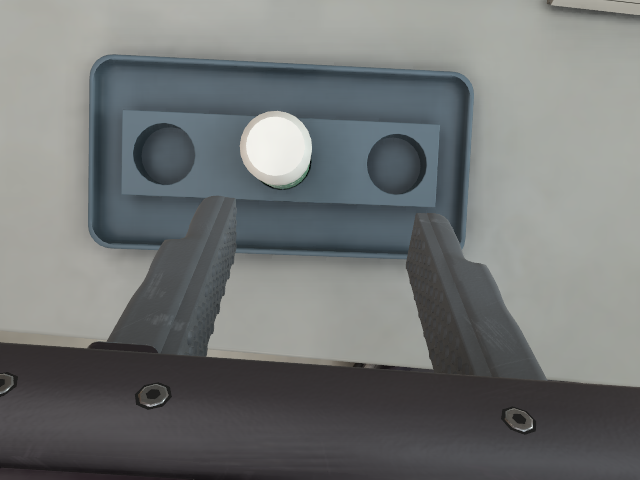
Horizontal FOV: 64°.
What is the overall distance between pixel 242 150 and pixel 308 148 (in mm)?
27

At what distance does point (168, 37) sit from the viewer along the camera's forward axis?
0.274m

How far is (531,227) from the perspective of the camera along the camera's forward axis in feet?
0.946

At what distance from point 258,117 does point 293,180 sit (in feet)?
0.099

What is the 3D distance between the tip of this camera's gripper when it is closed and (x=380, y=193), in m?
0.109

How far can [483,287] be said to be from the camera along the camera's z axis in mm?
123

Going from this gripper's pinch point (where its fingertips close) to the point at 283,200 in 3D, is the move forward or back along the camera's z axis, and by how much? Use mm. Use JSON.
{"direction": "forward", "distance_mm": 101}

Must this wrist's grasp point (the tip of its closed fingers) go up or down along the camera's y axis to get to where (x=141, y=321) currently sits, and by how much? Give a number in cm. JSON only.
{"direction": "down", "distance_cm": 1.9}

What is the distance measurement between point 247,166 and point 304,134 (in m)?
0.027

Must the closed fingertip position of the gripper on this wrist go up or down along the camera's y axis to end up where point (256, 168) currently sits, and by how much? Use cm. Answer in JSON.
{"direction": "up", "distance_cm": 2.6}

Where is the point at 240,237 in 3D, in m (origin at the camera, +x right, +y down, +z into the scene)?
(-0.044, -0.001, 0.279)

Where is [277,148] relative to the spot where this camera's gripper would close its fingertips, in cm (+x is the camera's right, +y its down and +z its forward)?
(-1.8, -3.4, 4.1)

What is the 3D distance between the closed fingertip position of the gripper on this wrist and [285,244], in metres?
0.117

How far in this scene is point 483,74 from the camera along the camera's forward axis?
28.1 centimetres

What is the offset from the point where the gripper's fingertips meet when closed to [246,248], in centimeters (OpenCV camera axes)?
(-4.0, 0.7, 10.6)

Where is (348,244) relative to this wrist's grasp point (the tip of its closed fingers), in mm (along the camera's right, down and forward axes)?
(15, 5, 117)

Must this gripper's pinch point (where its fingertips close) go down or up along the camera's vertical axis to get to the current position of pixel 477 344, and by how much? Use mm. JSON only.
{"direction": "down", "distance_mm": 24}

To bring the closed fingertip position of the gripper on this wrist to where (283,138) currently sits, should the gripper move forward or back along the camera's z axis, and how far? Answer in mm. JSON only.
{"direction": "forward", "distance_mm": 41}

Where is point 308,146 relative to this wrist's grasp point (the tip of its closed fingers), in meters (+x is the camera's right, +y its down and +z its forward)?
(-0.006, -0.036, 0.044)

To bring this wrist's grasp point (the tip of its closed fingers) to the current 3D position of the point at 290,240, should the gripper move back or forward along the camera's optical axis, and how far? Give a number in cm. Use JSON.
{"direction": "forward", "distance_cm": 11.6}
